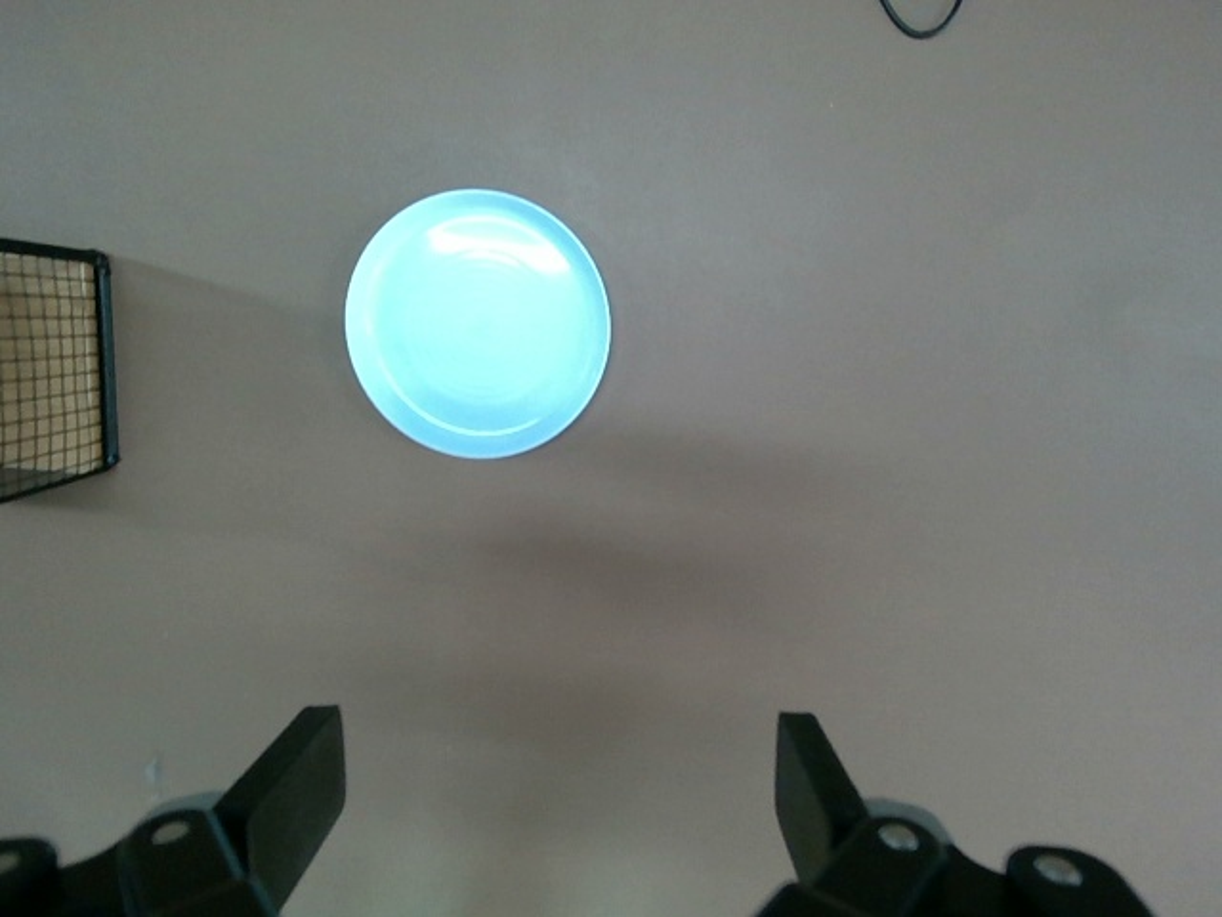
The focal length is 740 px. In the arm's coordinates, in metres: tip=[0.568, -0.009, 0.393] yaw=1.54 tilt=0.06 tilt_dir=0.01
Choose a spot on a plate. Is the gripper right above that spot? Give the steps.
Plate: pixel (478, 319)
Spot straight below the gripper: (594, 449)
Gap right in the picture: about -0.082 m
Gap up in the picture: about 0.097 m
Picture right, in the arm's axes = (cos(yaw), sin(yaw)) = (cos(1.54), sin(1.54)) = (0.031, 1.000)
Picture up, in the arm's axes = (-sin(yaw), cos(yaw)) = (-1.000, 0.031)
Move = gap right * picture right + gap up * picture up = -0.082 * (0.031, 1.000) + 0.097 * (-1.000, 0.031) = (-0.100, -0.079) m
New position = tip + move = (0.568, -0.009) + (-0.100, -0.079) = (0.468, -0.088) m
Length of the move = sqrt((-0.100)^2 + (-0.079)^2) = 0.127 m
Lined up (within 0.02 m)? 0.127 >= 0.02, so no
